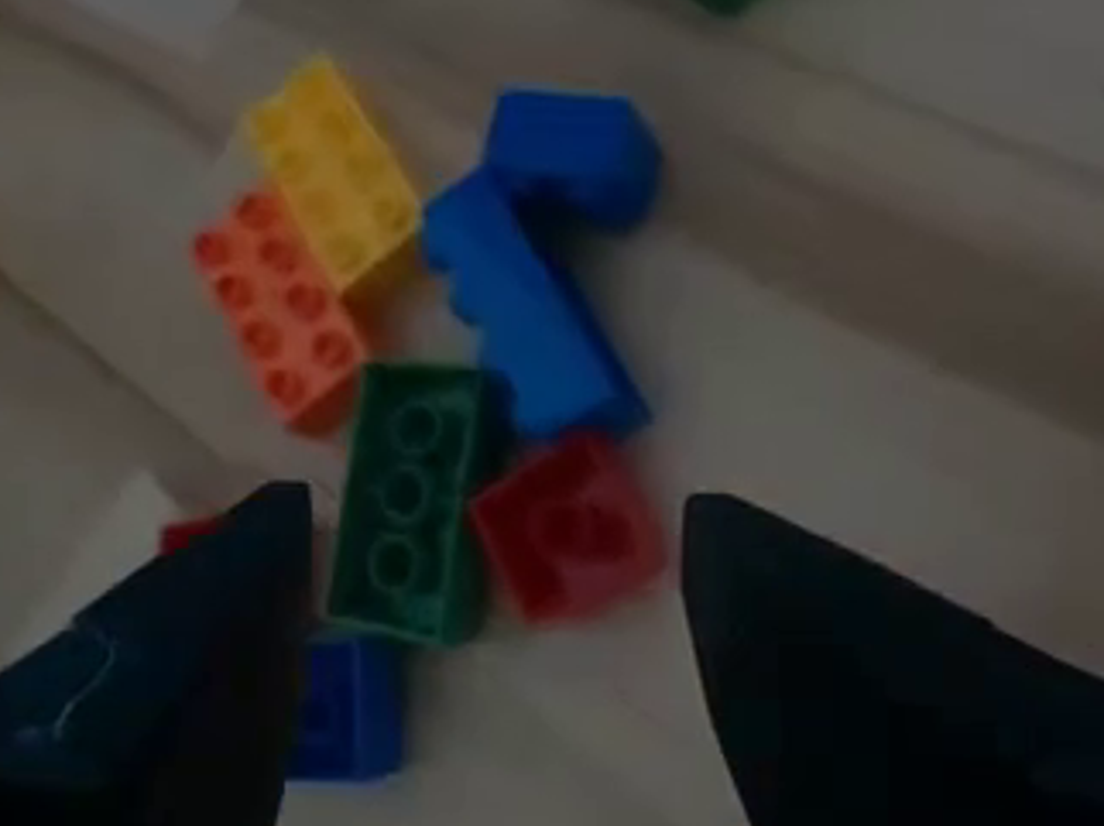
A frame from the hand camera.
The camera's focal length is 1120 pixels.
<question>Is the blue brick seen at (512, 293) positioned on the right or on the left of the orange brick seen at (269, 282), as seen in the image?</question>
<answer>right</answer>
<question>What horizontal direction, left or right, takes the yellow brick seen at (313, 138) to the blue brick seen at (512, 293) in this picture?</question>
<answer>right</answer>
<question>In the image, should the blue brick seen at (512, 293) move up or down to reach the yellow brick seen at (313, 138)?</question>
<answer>up</answer>
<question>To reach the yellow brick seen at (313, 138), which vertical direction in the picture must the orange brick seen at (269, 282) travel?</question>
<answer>up</answer>
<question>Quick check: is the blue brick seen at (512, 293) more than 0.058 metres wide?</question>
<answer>no</answer>
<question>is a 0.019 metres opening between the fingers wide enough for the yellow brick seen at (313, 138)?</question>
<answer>no</answer>
